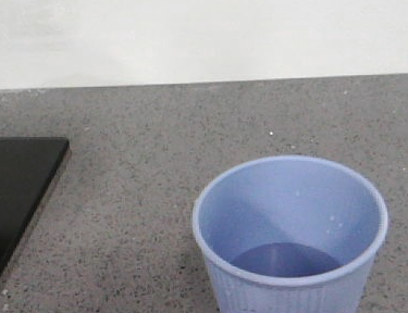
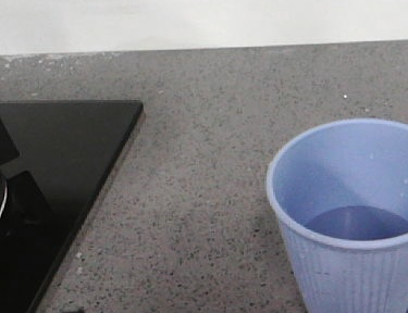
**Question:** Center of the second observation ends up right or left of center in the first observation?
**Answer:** left

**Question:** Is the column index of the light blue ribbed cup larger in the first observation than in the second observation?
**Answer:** no

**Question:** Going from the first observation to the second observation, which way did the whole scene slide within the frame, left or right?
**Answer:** right

